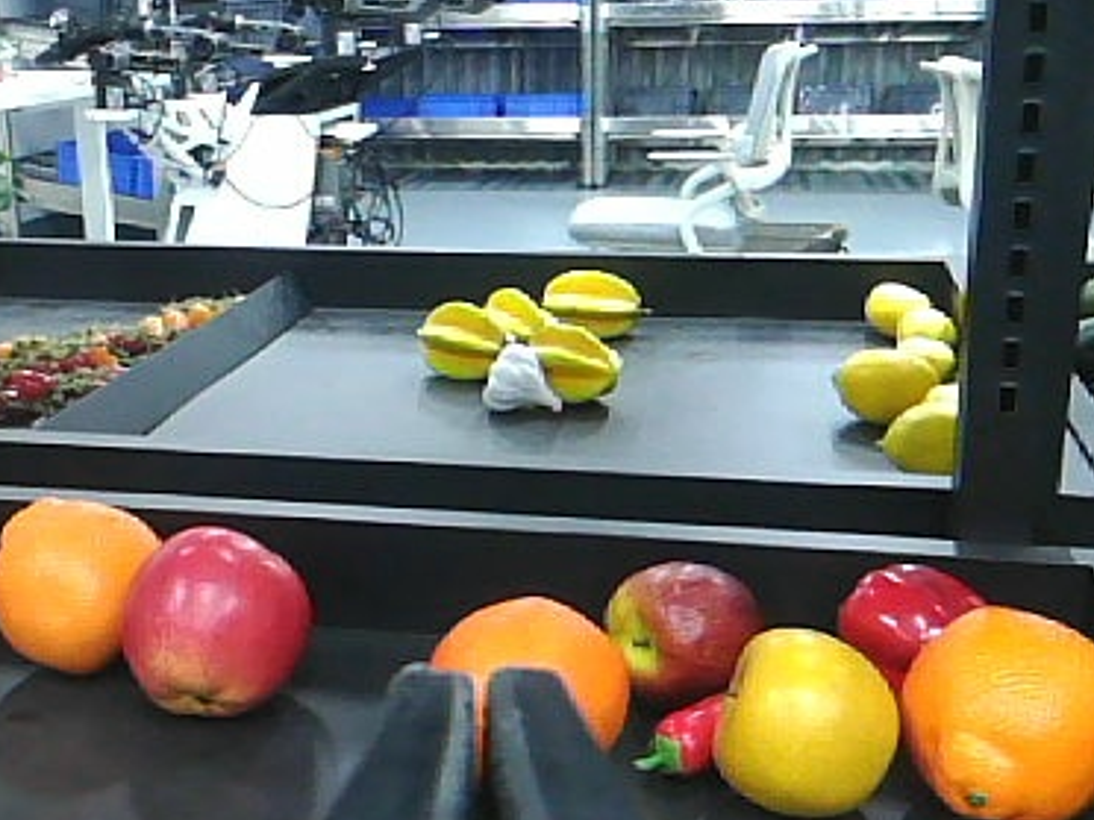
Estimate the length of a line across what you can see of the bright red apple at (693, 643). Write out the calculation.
Physical size ~ 6.8 cm
Edge pixels: (659, 564), (713, 688)
Size in pixels = sqrt((713 - 659)**2 + (688 - 564)**2) = 135 px
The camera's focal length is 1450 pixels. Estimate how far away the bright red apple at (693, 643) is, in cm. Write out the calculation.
Depth = focal length * physical size / size in pixels = 1450 * 6.8 / 135 = 73.0 cm
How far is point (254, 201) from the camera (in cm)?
353.4
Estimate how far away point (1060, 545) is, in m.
0.86
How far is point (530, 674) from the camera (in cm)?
11.2
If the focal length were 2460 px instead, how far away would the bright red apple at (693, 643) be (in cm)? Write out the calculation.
Depth = focal length * physical size / size in pixels = 2460 * 6.8 / 135 = 123.9 cm
